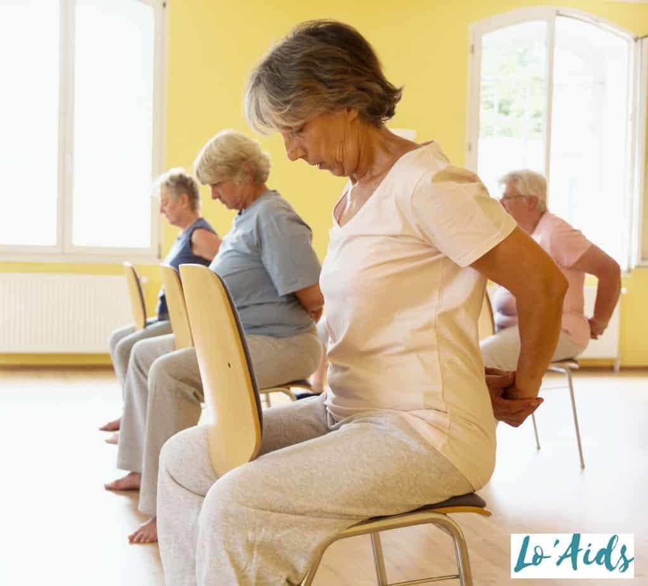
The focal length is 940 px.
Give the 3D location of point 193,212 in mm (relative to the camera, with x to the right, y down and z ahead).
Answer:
(-613, -379, 4418)

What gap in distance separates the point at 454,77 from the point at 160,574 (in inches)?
210

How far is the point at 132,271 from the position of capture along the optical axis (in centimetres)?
441

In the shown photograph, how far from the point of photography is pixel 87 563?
2.62 meters

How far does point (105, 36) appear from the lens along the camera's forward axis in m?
6.64

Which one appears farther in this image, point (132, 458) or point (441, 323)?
point (132, 458)

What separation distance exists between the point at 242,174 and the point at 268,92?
1646 millimetres

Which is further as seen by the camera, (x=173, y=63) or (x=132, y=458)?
(x=173, y=63)

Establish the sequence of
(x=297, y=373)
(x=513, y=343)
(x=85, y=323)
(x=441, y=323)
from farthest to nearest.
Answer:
(x=85, y=323), (x=513, y=343), (x=297, y=373), (x=441, y=323)

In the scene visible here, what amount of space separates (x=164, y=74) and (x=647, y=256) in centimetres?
389

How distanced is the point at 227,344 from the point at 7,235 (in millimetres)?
5472

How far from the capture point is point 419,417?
4.91 ft

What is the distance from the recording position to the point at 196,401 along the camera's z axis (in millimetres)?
2926

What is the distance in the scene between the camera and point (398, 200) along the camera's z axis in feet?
4.99

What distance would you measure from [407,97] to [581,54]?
5.16 feet

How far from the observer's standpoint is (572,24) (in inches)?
288

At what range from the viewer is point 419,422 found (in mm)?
1492

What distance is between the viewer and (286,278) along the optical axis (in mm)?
2959

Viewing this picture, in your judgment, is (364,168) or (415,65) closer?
(364,168)

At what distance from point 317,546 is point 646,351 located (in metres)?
6.57

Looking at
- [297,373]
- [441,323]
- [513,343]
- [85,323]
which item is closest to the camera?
[441,323]

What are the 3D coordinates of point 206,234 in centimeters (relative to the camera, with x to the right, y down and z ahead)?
(-51, -25, 406)

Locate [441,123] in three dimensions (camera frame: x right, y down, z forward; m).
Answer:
(0.88, -1.28, 7.09)
